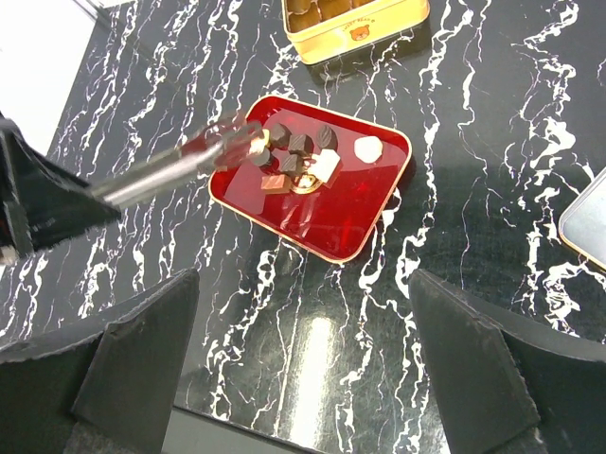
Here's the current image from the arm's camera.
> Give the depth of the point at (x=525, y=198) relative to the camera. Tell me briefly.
Estimated at 0.368 m.
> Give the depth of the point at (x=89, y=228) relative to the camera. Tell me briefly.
Estimated at 0.315 m.
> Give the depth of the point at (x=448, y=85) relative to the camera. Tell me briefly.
Estimated at 0.436 m.
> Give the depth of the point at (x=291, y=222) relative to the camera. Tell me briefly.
Estimated at 0.461 m.
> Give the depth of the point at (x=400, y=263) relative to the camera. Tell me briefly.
Estimated at 0.398 m.
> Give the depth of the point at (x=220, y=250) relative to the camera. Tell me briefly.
Estimated at 0.493 m.
